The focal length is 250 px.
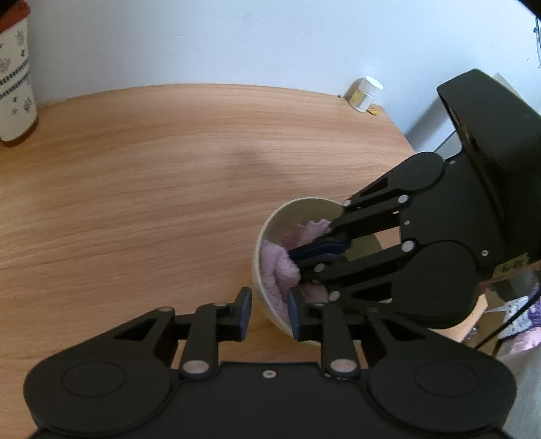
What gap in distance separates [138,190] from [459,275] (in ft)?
0.879

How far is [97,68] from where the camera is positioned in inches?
9.02

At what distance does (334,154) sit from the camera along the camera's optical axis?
0.358m

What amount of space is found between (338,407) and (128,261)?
0.209 metres

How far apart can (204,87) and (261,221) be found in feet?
0.791

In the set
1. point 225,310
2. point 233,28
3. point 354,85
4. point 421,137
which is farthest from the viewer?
point 421,137

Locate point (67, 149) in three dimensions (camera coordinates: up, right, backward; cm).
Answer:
(9.9, -24.4, -21.5)

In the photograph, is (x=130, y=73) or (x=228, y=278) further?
(x=130, y=73)

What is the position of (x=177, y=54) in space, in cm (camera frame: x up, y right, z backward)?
(25.0, -13.4, -27.2)

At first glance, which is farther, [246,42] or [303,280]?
[246,42]

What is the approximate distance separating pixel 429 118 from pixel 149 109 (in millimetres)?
714

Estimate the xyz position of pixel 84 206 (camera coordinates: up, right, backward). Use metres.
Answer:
(0.026, -0.188, -0.201)

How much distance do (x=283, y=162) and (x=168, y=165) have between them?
0.142 m

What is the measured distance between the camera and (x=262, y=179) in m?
0.288

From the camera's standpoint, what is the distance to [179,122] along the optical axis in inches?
11.24

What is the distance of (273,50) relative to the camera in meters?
0.320

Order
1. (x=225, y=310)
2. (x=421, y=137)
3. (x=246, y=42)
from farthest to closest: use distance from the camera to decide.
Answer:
(x=421, y=137)
(x=246, y=42)
(x=225, y=310)

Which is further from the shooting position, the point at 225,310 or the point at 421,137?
the point at 421,137

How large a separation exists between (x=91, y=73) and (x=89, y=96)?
38 mm

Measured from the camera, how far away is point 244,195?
0.271 metres

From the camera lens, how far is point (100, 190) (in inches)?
8.39

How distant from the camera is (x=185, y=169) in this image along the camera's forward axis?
0.850 ft

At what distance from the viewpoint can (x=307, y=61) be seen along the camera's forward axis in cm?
35.8
